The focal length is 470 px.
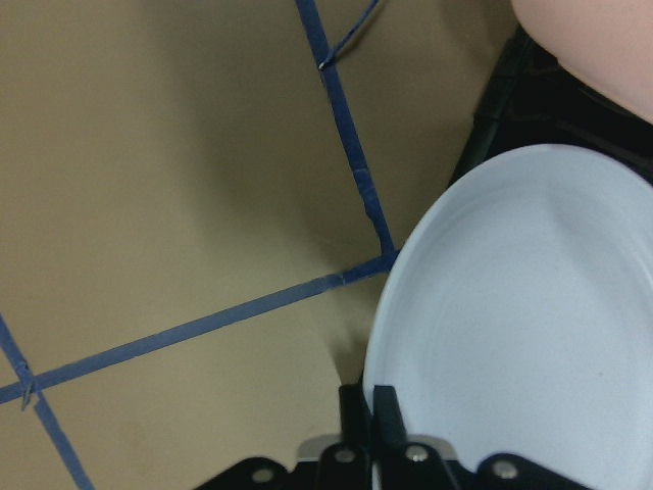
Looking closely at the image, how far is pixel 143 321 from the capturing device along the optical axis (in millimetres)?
282

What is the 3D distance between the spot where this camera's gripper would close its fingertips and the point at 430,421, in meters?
0.03

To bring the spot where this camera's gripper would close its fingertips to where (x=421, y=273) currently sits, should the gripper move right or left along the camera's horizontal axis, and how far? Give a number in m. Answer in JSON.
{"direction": "right", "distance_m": 0.022}

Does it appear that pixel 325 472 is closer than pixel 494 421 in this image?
Yes

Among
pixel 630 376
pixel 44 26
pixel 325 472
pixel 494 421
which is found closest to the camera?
pixel 325 472

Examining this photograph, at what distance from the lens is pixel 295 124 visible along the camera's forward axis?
0.27m

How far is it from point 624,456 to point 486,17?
0.782ft

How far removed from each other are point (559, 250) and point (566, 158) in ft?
0.13

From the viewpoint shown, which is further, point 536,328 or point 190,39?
point 190,39

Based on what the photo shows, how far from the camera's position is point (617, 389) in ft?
0.69

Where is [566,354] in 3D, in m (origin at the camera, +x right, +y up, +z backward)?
(0.102, -0.048, -0.204)

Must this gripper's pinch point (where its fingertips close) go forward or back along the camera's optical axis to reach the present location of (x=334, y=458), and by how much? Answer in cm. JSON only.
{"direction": "back", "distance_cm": 4.8}

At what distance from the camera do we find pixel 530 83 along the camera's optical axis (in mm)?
267

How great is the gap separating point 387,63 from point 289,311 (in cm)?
15.8

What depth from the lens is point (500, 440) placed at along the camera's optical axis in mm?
191

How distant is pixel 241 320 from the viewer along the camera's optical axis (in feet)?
0.94

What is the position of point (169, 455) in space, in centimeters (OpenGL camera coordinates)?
(-10.1, -13.3, -29.5)

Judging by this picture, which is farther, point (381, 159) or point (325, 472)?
point (381, 159)

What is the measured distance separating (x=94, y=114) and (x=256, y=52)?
0.317 feet

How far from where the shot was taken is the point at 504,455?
10.8cm

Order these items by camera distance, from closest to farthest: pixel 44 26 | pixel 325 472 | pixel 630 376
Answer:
pixel 325 472 → pixel 630 376 → pixel 44 26

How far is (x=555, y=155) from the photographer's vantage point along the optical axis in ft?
0.62

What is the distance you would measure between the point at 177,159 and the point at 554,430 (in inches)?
9.20

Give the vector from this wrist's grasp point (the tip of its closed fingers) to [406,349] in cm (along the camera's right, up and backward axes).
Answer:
(1.6, 2.0, -1.4)

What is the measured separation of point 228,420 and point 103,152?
17.6 centimetres

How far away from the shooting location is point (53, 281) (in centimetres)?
27.3

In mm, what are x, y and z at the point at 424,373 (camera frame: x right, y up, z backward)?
(35, -49, -178)
